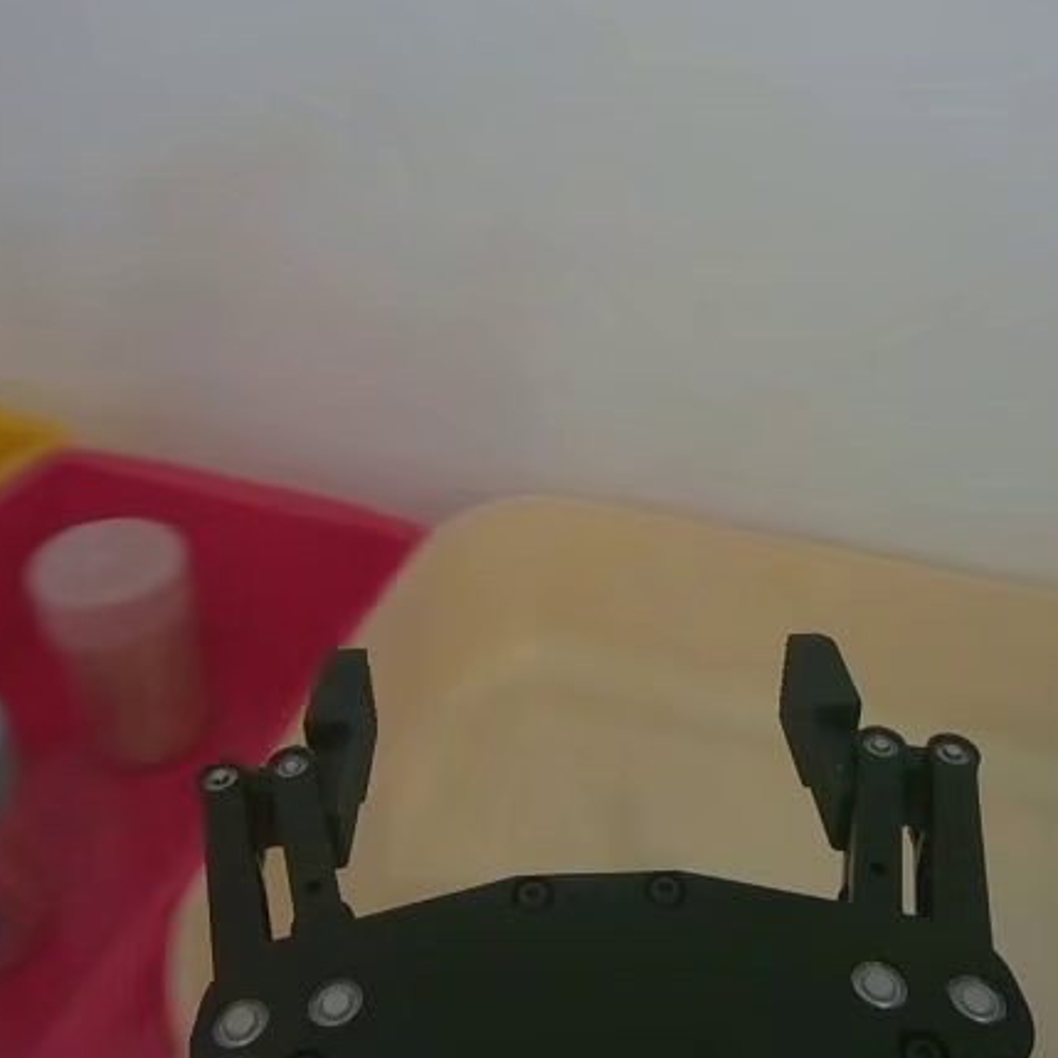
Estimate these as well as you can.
### Determine the length of the pink-lidded jar at (109,588). A rough figure will do.
About 9 cm.

